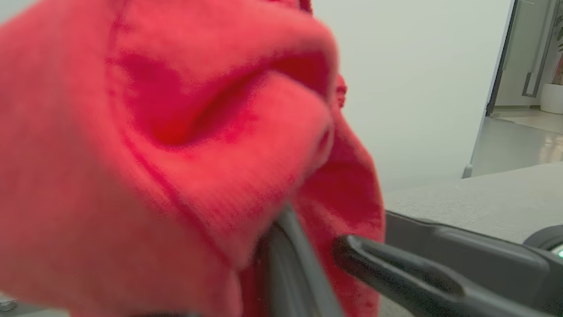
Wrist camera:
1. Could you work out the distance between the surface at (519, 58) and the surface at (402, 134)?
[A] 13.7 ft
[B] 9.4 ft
A
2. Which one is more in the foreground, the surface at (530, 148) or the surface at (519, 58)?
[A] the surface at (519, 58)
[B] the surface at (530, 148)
B
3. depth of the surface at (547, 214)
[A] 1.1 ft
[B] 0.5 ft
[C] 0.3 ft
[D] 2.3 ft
D
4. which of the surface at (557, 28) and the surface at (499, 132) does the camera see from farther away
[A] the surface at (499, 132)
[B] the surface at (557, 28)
B
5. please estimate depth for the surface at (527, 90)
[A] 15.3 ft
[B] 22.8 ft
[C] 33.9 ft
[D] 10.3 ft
A
